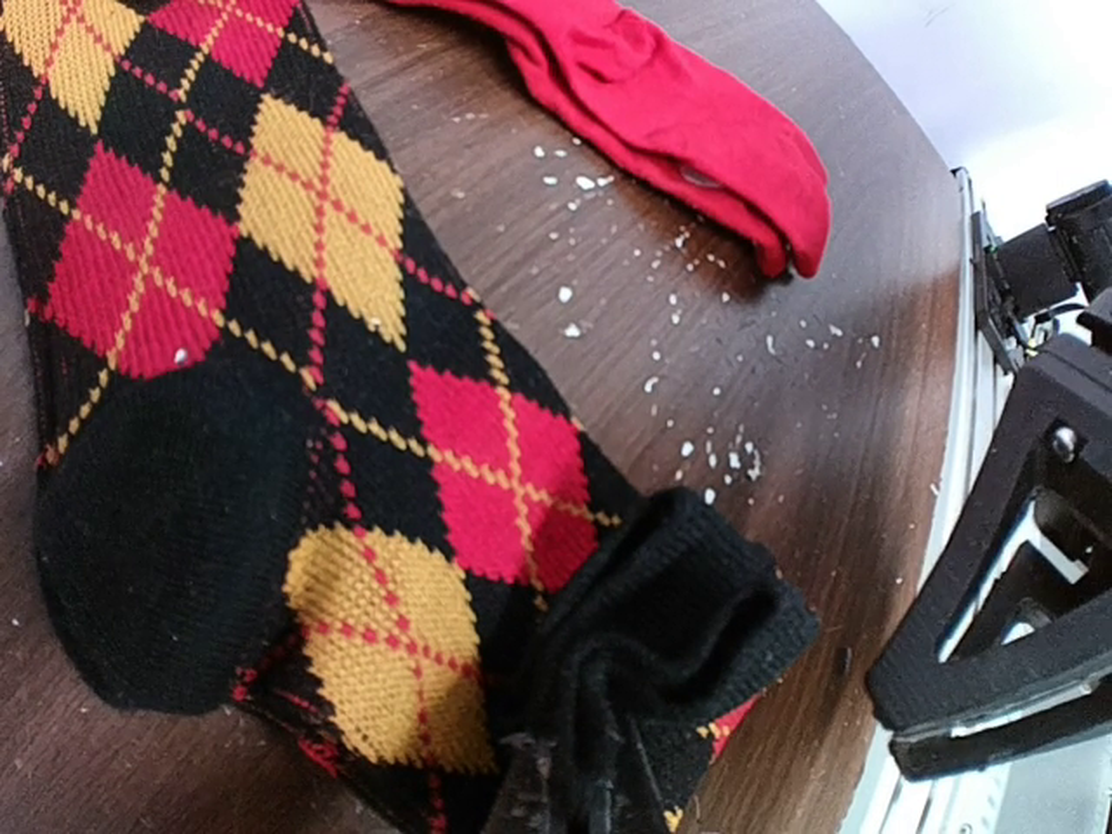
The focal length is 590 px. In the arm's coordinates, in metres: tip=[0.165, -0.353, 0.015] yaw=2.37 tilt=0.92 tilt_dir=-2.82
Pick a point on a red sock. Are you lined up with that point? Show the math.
Red sock: at (673, 120)
Where the gripper would land if lowered vertically: (542, 722)
Offset right in the picture ≈ 0.038 m
Offset up in the picture ≈ 0.171 m
Picture right, in the arm's axes = (cos(yaw), sin(yaw)) = (cos(2.37), sin(2.37)) = (-0.717, 0.697)
Picture up, in the arm's axes = (-sin(yaw), cos(yaw)) = (-0.697, -0.717)
Move = offset right · picture right + offset up · picture up = 0.038 · (-0.717, 0.697) + 0.171 · (-0.697, -0.717) = (-0.146, -0.096) m
Goal = tip + move = (0.165, -0.353) + (-0.146, -0.096) = (0.019, -0.449) m
Length of the move = √((-0.146)² + (-0.096)²) = 0.175 m
Lined up (within 0.02 m)? 0.175 ≥ 0.02, so no
